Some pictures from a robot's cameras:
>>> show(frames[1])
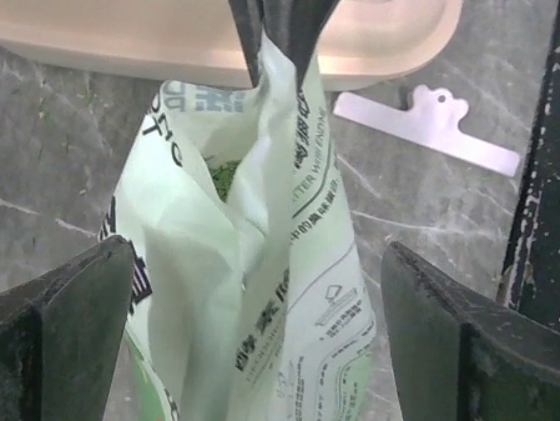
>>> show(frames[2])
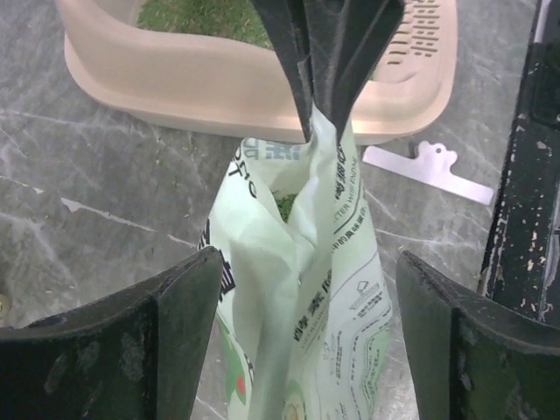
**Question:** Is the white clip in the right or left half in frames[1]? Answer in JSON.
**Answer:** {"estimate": "right"}

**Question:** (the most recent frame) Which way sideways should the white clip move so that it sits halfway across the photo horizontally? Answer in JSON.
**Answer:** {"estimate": "left"}

